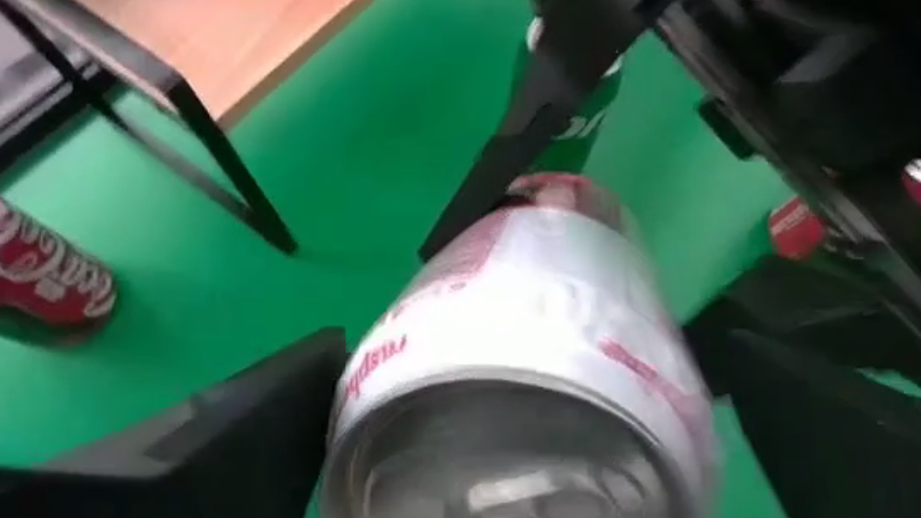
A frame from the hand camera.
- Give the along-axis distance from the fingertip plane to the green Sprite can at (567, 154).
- 28.1 cm
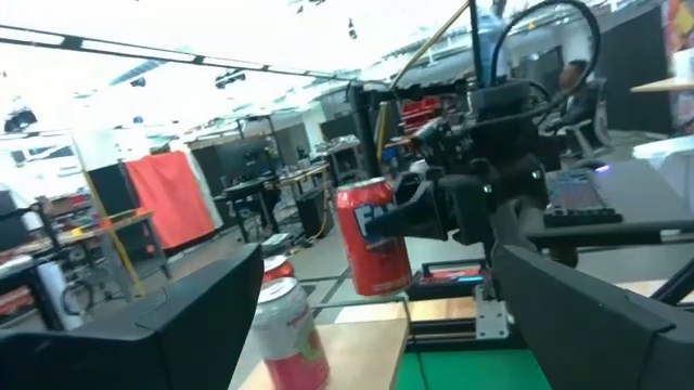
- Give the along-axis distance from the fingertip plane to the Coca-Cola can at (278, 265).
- 30.5 cm
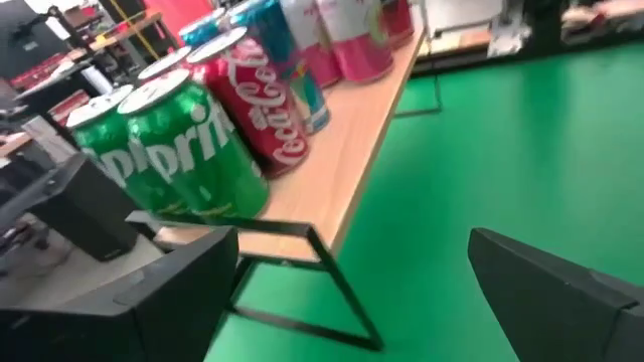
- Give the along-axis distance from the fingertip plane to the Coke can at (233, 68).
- 16.4 cm
